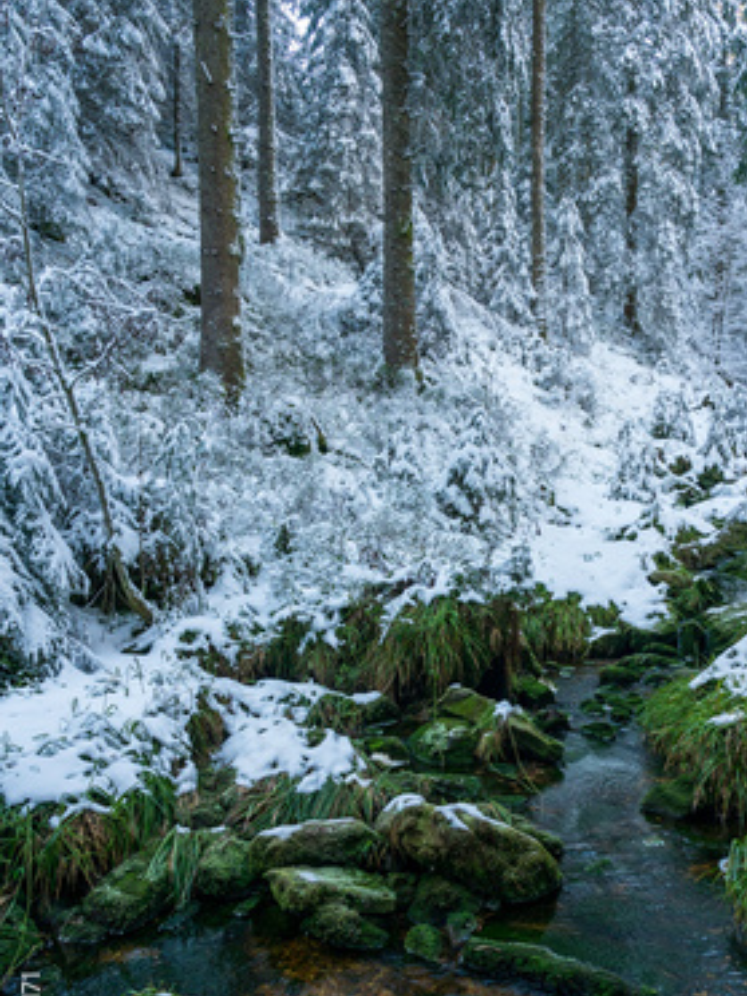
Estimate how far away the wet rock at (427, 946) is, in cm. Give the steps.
Opposite edges: (403, 943), (444, 943)
Actual span: about 22.9 cm
Span in the image = 444 - 403 = 41 px
Focal length: about 820 px
Depth = focal length * actual span / span in the image = 820 * 22.9 / 41 = 458.0 cm
